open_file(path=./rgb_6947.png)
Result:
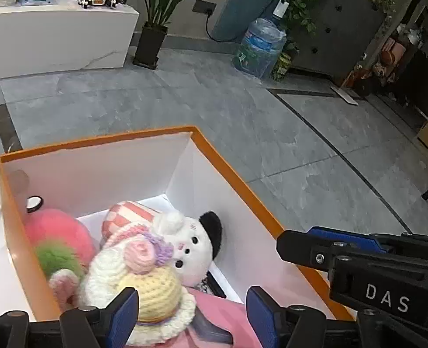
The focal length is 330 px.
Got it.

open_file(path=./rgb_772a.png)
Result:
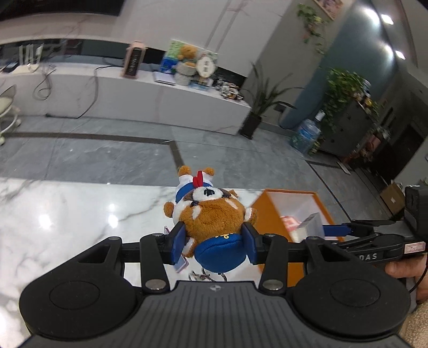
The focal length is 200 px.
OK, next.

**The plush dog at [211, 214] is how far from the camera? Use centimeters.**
Depth: 13.1 centimetres.

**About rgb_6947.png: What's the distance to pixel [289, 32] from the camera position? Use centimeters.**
Its depth is about 208.9 centimetres.

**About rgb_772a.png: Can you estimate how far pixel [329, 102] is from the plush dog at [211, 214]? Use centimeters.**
It's about 255.8 centimetres.

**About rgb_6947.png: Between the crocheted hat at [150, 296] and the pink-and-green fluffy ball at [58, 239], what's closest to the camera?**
The crocheted hat, by the look of it.

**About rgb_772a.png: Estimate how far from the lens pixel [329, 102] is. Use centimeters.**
Around 204.3 centimetres.

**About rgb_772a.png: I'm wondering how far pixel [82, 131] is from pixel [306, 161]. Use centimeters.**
Looks like 221.6 centimetres.

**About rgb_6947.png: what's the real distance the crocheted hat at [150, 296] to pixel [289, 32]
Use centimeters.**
It comes to 224.4 centimetres.

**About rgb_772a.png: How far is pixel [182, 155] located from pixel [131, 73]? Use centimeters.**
Close to 62.8 centimetres.

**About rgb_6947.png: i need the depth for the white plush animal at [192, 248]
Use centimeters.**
Looks like 29.5 centimetres.

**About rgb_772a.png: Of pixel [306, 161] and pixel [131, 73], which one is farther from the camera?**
Pixel [306, 161], it's more distant.

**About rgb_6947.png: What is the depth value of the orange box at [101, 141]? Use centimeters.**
About 28.3 centimetres.

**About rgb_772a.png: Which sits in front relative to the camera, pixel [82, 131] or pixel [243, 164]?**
That would be pixel [82, 131].

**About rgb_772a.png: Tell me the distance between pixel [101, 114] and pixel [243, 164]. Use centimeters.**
Estimated: 108.7 centimetres.

